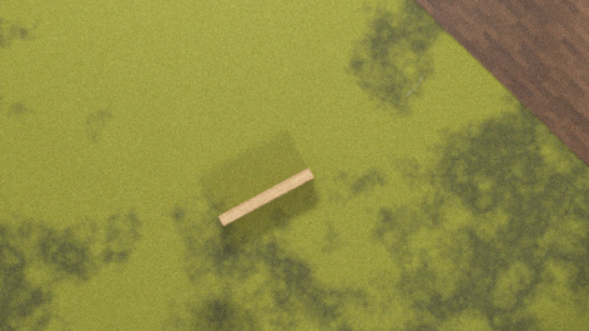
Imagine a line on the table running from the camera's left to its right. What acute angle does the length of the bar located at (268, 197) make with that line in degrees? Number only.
28
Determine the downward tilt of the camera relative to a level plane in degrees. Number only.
87
